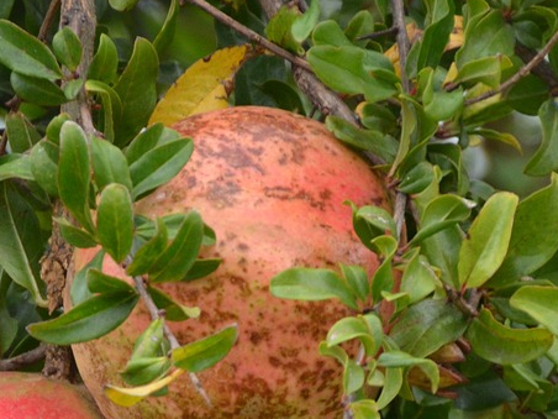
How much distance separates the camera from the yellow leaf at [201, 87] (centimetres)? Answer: 57.7
